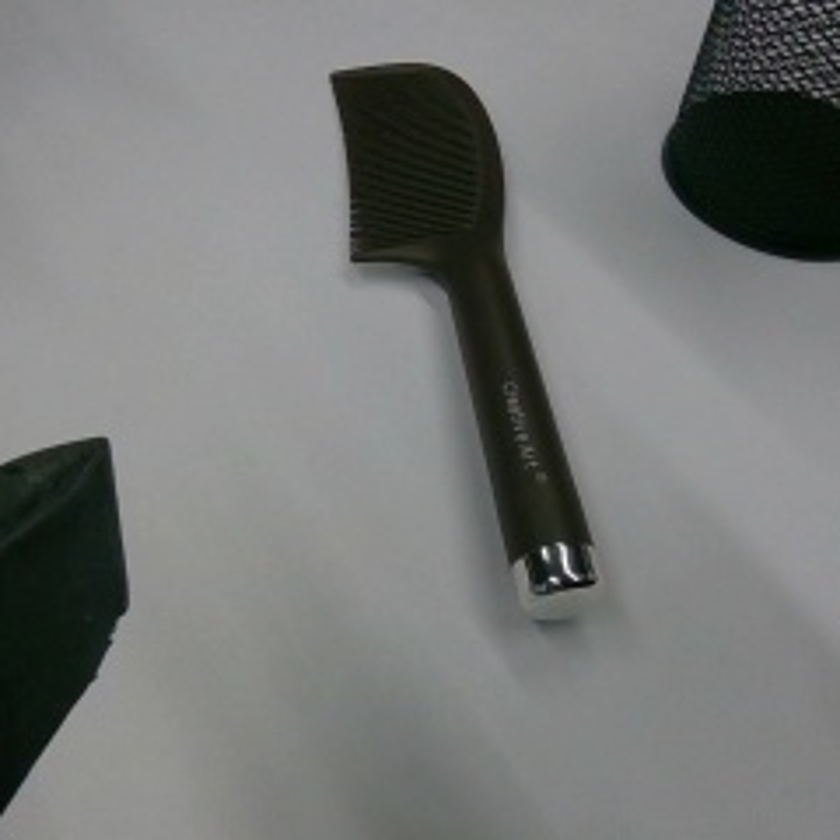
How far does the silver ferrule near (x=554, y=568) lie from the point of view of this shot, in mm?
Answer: 155 millimeters
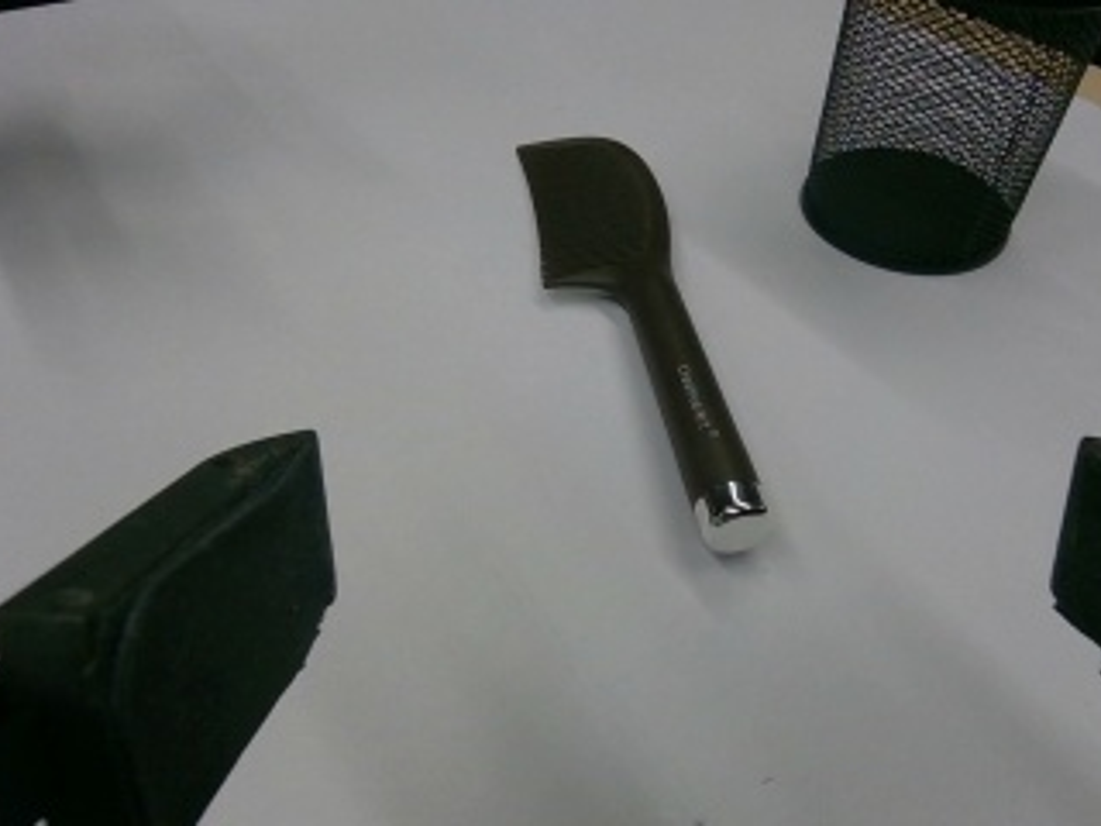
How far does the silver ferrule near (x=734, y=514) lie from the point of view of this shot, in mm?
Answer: 181 millimeters
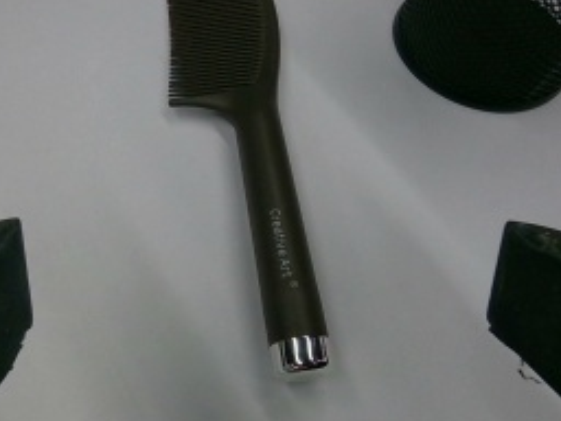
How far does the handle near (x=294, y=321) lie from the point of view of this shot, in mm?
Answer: 143 millimeters
